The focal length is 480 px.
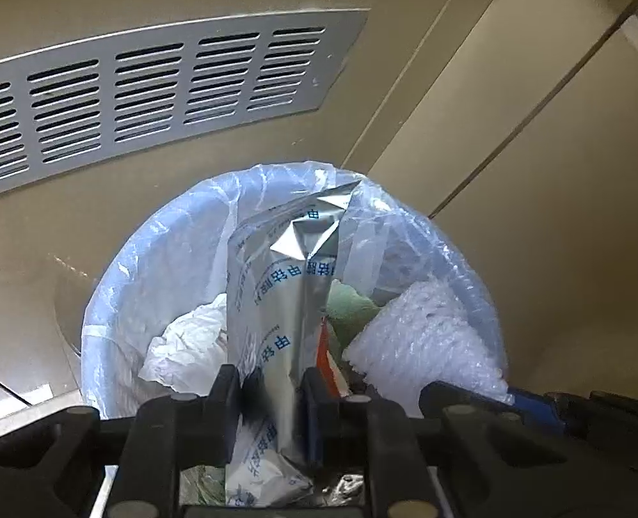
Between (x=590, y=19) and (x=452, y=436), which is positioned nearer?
(x=452, y=436)

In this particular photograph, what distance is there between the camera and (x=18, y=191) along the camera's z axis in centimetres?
20.4

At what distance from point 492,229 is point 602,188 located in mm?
99

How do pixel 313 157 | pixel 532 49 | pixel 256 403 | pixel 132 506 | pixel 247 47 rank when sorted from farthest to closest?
pixel 313 157 > pixel 532 49 > pixel 247 47 > pixel 256 403 > pixel 132 506

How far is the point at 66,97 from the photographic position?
6.76 inches

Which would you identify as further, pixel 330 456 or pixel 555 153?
pixel 555 153

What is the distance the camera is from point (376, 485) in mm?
69

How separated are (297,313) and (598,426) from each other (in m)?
0.13

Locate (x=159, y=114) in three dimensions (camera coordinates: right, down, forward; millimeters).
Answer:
(-76, -70, 215)

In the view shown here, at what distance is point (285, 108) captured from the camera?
269mm

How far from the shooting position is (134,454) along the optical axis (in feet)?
0.24

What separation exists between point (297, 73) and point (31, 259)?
0.20 metres

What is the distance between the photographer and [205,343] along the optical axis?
0.27 m

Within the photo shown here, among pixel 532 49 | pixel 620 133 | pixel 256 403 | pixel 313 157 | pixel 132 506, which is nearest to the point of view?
pixel 132 506

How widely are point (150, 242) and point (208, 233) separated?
4.4cm

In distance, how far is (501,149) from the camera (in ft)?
1.00

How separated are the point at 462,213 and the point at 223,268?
184 mm

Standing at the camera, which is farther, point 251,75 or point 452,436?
point 251,75

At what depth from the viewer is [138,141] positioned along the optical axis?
225mm

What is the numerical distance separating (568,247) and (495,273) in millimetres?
71

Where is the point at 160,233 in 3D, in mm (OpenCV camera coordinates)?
(-82, -14, 241)

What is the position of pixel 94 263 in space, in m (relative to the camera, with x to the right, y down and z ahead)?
(-0.157, 0.003, 0.311)

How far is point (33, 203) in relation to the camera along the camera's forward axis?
219 millimetres
